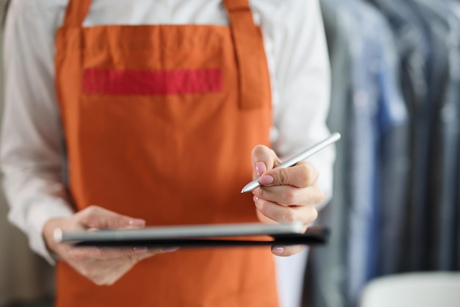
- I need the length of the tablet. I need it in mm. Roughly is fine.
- 238 mm
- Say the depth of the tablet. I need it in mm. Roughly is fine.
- 704 mm
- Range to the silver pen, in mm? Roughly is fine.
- 808 mm
